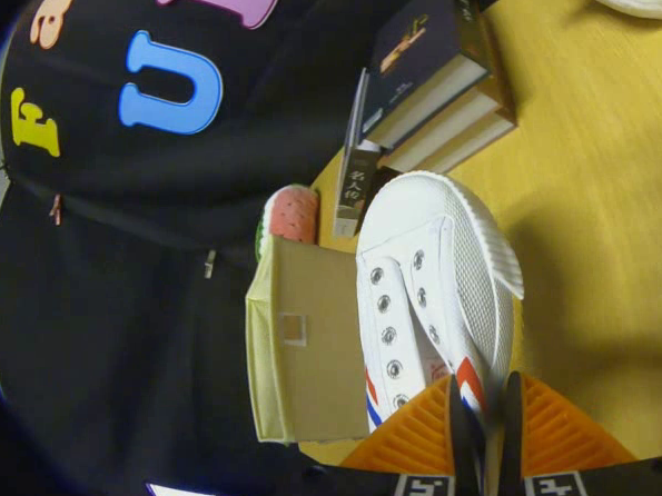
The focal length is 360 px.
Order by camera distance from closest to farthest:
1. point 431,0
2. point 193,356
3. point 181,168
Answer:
1. point 431,0
2. point 181,168
3. point 193,356

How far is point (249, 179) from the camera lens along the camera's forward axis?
1.088 meters

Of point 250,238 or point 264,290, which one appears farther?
point 250,238

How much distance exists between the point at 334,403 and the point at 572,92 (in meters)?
0.432

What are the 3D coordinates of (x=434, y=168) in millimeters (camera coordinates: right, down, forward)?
(123, -112, 426)

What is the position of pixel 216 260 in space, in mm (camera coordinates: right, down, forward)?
(-459, 58, 1387)

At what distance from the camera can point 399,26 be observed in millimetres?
428

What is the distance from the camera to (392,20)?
1.564 feet

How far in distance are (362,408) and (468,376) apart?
10.93 inches

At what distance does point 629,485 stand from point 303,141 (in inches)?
38.63

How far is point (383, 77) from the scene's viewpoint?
0.394 metres

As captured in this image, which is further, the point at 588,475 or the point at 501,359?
the point at 501,359

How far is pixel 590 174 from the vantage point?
0.772 ft

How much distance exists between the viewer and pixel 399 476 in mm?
71

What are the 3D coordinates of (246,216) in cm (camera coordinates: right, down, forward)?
(-29.9, -11.6, 123.9)

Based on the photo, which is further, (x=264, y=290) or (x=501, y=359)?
(x=264, y=290)

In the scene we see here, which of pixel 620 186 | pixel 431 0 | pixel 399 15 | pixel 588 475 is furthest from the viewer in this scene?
pixel 399 15

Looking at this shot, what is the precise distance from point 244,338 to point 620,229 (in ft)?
4.219

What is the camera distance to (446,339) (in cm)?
13.5

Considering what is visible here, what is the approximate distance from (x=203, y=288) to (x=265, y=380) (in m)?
0.893

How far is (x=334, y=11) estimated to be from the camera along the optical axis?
58.8 cm

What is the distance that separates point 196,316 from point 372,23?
3.827 feet

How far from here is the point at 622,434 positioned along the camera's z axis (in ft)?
0.568
